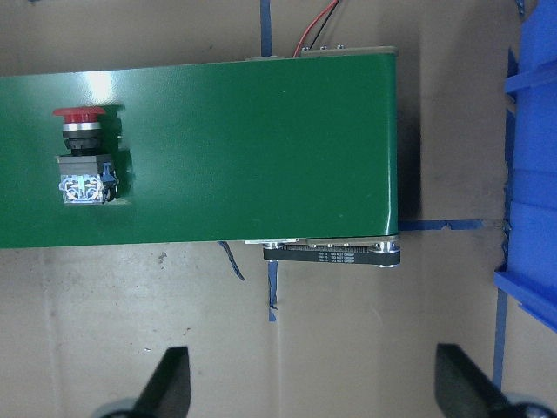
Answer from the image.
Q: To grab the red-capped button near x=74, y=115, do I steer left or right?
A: It's left for the red-capped button near x=74, y=115.
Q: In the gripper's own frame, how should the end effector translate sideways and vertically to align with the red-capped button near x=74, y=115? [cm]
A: It's 17.9 cm left and 11.4 cm up.
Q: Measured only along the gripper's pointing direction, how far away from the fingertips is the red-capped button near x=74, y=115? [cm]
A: Roughly 17.9 cm.
